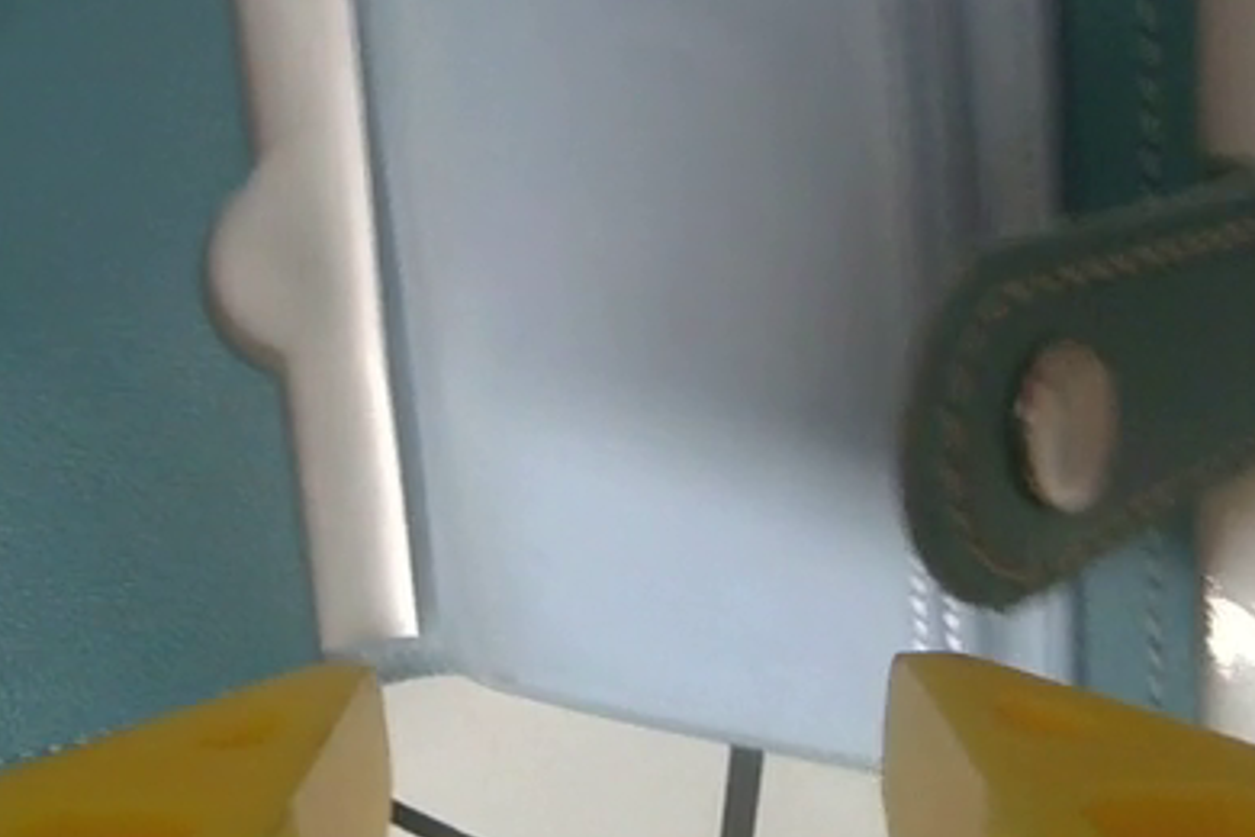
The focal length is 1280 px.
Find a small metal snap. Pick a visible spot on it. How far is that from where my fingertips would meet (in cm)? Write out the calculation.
Where the fingertips would meet: pixel (635, 724), depth ≈ 9.3 cm
Small metal snap: pixel (1069, 387), depth ≈ 9.2 cm
Ahead = object depth - fingertip depth = 9.2 - 9.3 = -0.1 cm
Right of the fingertips ≈ 3.2 cm
Down from the fingertips ≈ -2.5 cm
Distance = sqrt(ahead^2 + right^2 + down^2) = sqrt((-0.1)^2 + 3.2^2 + (-2.5)^2) = 4.1 cm
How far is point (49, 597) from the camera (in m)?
0.137
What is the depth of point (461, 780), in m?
0.165
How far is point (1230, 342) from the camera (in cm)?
10.2
